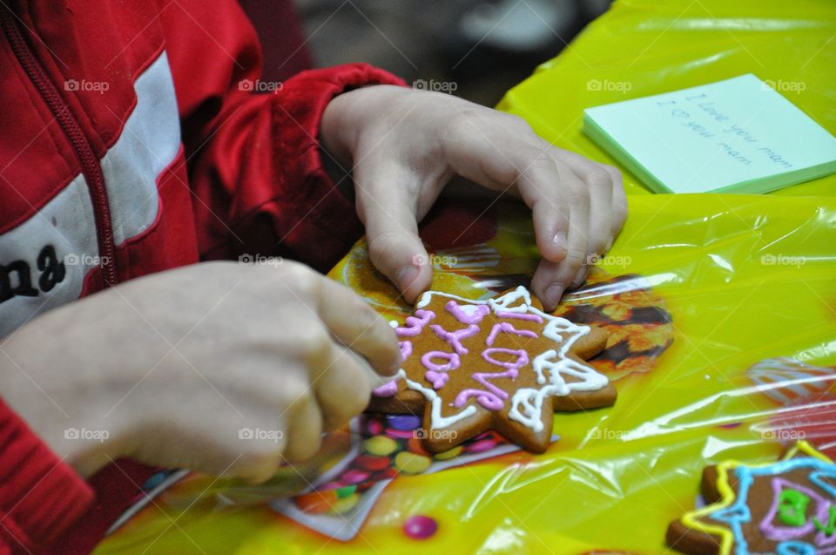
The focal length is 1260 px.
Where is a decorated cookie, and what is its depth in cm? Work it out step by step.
Pixel: (491, 370)
Edge pixels: (374, 391), (604, 375)
Size in the image = sqrt((604 - 374)^2 + (391 - 375)^2) = 231 px
Physical size ≈ 9.0 cm
Distance from the camera = focal length * physical size / size in the image = 1260 * 9.0 / 231 = 49.1 cm
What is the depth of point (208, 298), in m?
0.419
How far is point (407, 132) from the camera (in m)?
0.574
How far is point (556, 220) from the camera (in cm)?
53.1
